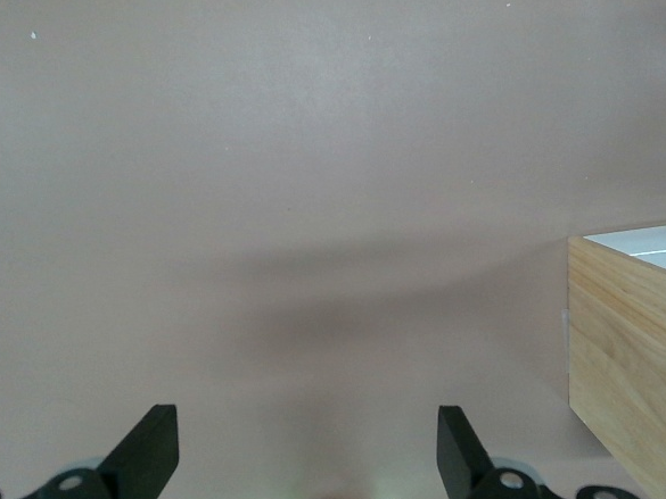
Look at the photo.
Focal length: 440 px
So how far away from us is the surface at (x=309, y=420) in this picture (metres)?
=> I'd estimate 0.651 metres.
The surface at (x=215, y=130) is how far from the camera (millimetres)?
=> Roughly 555 millimetres.
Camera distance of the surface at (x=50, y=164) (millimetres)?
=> That's 568 millimetres.
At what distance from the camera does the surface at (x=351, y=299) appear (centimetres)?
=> The surface at (x=351, y=299) sits about 60.6 centimetres away.
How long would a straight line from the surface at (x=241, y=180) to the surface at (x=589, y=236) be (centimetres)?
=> The distance is about 45.8 centimetres.
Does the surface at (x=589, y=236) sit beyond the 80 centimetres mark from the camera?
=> no
